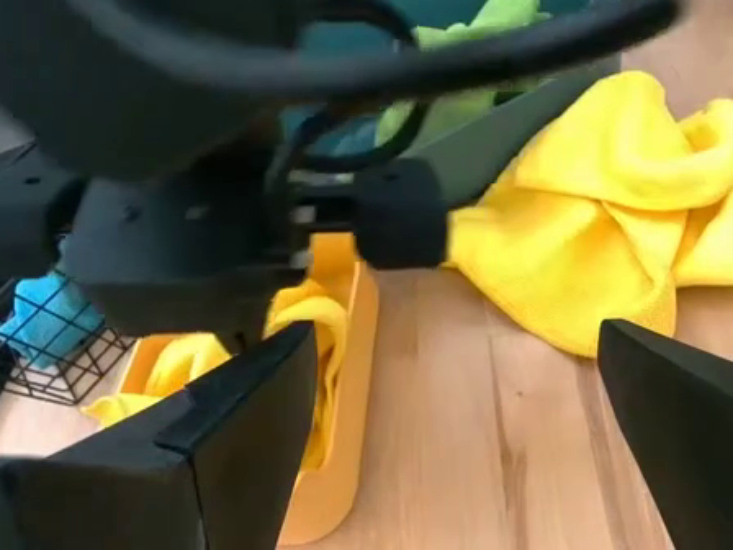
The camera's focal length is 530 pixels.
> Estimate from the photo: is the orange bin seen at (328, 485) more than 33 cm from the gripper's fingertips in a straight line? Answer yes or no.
No
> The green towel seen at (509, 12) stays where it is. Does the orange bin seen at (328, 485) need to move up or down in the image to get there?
Up
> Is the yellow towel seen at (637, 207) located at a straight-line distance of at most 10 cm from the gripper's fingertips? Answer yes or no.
No
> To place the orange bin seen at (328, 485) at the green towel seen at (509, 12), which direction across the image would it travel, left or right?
Right
